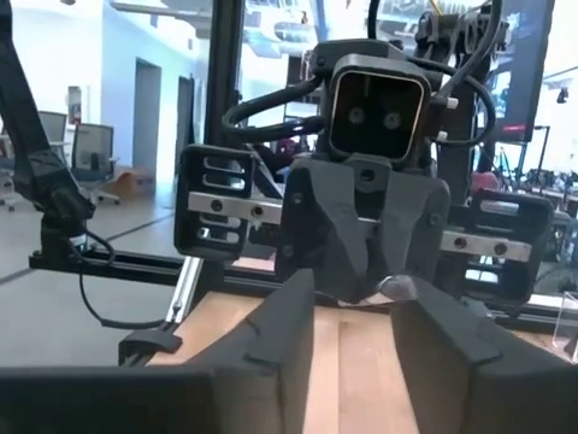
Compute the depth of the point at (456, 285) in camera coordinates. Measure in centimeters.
I'd estimate 19.6 centimeters.
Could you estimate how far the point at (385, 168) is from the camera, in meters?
It's roughly 0.182 meters from the lens.
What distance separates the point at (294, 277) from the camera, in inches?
3.8 inches.
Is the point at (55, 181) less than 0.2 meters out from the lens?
no
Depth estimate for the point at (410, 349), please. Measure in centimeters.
The point at (410, 349) sits about 8.7 centimeters away.
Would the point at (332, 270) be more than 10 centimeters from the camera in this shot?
yes
